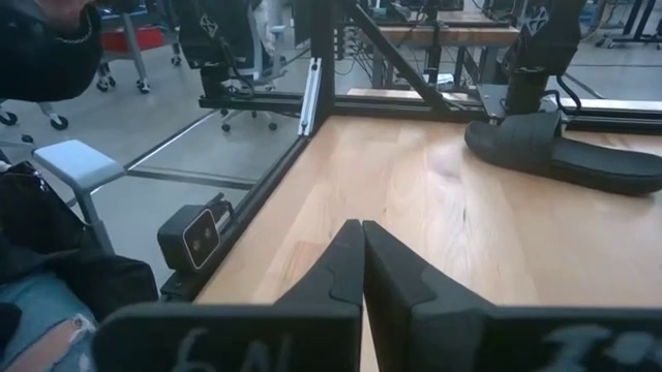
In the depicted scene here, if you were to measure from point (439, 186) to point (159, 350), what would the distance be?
1.401 feet

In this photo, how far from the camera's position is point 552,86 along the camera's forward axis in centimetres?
57.1

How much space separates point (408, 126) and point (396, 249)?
21.93 inches

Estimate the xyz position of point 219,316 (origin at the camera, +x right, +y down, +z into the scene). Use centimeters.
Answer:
(-1.1, 1.4, 3.5)

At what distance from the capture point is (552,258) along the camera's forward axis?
31.5 centimetres

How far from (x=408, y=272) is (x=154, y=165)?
8.477 ft

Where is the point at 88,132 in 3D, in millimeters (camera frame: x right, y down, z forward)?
(-2086, -465, 2876)

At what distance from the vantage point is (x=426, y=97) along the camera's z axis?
1.997ft

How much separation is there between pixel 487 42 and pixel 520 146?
5.307 feet

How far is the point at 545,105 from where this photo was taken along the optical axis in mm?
591

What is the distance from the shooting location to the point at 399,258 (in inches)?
3.02

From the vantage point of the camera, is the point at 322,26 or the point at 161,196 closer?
the point at 322,26

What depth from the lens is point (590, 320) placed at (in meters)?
0.034

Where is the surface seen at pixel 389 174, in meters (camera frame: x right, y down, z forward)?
(0.083, -0.017, 0.464)

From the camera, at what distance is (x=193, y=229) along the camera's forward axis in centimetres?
29.0

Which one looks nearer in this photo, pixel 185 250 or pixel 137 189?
pixel 185 250

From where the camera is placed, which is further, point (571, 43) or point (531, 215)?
point (571, 43)

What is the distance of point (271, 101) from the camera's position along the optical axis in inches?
27.88

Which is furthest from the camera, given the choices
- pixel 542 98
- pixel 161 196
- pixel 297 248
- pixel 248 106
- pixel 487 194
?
pixel 161 196

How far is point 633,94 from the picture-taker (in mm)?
3214

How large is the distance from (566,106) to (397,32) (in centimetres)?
137.0

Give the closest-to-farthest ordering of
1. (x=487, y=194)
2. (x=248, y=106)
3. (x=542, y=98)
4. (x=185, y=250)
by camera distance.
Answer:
(x=185, y=250), (x=487, y=194), (x=542, y=98), (x=248, y=106)

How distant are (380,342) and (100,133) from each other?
3430 millimetres
